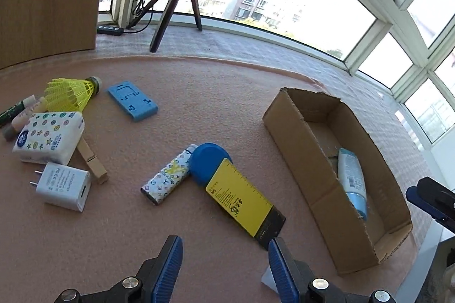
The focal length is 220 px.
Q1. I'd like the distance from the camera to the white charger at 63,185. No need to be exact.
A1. 15 cm

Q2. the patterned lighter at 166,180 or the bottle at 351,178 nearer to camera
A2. the patterned lighter

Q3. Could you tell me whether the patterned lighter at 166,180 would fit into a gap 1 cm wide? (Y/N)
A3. N

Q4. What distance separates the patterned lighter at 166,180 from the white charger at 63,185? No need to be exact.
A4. 10 cm

